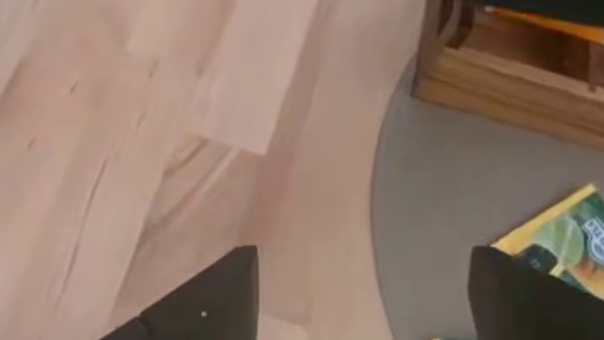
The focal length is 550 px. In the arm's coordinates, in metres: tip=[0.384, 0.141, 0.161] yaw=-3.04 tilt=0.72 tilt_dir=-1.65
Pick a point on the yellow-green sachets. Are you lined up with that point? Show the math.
Yellow-green sachets: pixel (576, 249)
Going straight down, the gripper lands at: (286, 331)
Offset right in the image ≈ 0.157 m
Offset up in the image ≈ 0.045 m
Image right, in the arm's axes = (cos(yaw), sin(yaw)) = (cos(-3.04), sin(-3.04)) = (-0.995, -0.101)
Image up, in the arm's axes = (-sin(yaw), cos(yaw)) = (0.101, -0.995)
Move = offset right * image right + offset up * image up = 0.157 * (-0.995, -0.101) + 0.045 * (0.101, -0.995) = (-0.152, -0.061) m
New position = tip + move = (0.384, 0.141) + (-0.152, -0.061) = (0.232, 0.080) m
Distance to move = sqrt((-0.152)^2 + (-0.061)^2) = 0.164 m
Lined up (within 0.02 m)? 0.164 >= 0.02, so no
